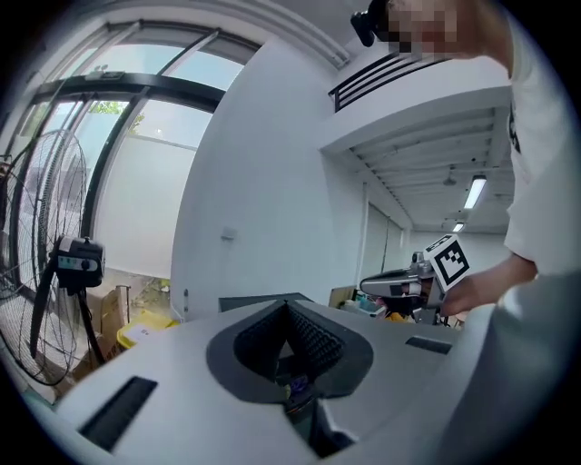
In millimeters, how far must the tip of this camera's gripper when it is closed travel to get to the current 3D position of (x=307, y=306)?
14

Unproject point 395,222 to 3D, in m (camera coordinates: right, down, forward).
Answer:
(3.207, -0.328, 3.549)

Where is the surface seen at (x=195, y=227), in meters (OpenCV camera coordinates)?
(-0.620, -0.042, 0.809)

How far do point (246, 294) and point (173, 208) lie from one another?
3.031 ft

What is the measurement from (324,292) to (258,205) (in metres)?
1.235

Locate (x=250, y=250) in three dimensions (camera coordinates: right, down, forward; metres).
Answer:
(-0.300, 0.126, 1.026)

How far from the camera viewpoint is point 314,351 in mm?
70

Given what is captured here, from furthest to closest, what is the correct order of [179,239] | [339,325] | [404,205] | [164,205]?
1. [404,205]
2. [164,205]
3. [179,239]
4. [339,325]

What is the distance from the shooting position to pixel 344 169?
5.426 feet

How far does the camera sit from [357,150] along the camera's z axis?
1.583m

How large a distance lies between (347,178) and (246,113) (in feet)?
4.609

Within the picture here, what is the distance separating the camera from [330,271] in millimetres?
1570

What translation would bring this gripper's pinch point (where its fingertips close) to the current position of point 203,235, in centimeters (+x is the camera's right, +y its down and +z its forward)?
(-58.5, -4.0, 73.2)

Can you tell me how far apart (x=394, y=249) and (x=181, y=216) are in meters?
4.903

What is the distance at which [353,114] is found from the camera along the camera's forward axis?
1.038m

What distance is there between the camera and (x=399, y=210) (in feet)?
10.041

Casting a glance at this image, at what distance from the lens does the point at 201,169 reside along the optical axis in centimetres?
79.9

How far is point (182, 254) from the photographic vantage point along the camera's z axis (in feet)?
2.512

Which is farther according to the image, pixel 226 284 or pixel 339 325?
pixel 226 284

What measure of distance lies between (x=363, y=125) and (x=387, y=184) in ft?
5.776

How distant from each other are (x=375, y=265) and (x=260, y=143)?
3157 millimetres

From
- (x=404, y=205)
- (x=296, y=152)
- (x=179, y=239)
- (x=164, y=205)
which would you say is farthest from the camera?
(x=404, y=205)

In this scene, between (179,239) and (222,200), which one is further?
(222,200)

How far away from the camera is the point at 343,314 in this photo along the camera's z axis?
0.082 meters

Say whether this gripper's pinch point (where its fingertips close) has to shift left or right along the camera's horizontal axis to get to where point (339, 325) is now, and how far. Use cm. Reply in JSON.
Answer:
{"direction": "right", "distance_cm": 2.1}

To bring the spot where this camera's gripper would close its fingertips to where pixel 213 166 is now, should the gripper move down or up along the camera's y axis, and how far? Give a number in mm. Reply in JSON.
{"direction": "up", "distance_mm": 528}

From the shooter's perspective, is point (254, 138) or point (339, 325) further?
point (254, 138)
